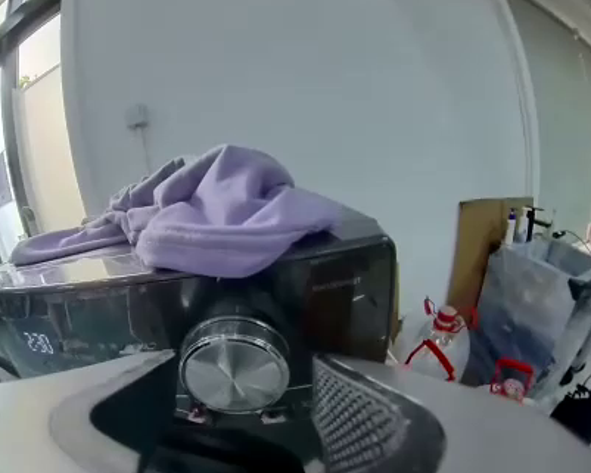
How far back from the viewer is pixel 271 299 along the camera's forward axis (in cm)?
11.9

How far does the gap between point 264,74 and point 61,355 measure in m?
0.939

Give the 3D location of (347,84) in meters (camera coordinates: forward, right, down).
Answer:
(0.770, 0.215, -0.568)

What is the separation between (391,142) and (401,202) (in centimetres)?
24.5

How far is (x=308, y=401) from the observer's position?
14.2 centimetres

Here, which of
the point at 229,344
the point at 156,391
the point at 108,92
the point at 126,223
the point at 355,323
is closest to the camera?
the point at 156,391

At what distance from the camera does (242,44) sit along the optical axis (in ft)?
2.219

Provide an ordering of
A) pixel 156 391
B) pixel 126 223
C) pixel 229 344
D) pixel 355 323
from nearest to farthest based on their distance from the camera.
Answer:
pixel 156 391 < pixel 229 344 < pixel 355 323 < pixel 126 223

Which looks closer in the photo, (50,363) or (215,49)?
(50,363)

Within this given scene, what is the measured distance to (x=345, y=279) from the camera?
125 mm

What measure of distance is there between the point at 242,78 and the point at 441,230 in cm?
104.3

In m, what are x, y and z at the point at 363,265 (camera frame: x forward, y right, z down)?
(0.125, 0.038, 0.016)

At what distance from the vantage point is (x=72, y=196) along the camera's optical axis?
968 millimetres

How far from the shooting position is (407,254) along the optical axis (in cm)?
98.5

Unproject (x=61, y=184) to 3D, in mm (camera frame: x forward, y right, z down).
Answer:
(931, -1485, -365)

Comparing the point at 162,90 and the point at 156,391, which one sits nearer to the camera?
the point at 156,391

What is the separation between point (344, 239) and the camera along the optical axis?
0.127m

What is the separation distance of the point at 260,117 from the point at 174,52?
17.36 inches

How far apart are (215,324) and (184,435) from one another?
12.6 centimetres

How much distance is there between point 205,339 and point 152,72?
101.9 cm

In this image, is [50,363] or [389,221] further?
[389,221]

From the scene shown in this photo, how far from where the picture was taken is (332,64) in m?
0.742

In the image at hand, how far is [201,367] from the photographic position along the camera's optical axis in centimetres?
9.9
